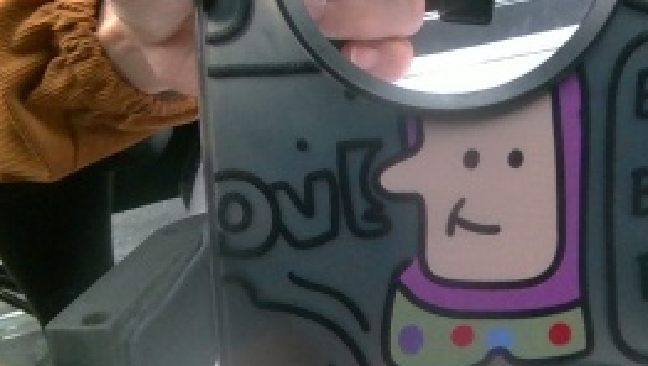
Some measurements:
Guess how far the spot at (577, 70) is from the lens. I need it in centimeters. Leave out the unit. 6.8
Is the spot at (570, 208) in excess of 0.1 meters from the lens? No.
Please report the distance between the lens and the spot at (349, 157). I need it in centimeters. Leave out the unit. 7.3
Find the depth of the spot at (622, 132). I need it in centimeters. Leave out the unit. 6.7
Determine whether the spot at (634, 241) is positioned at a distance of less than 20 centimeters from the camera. Yes.
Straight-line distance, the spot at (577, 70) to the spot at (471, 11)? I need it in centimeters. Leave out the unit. 10.7
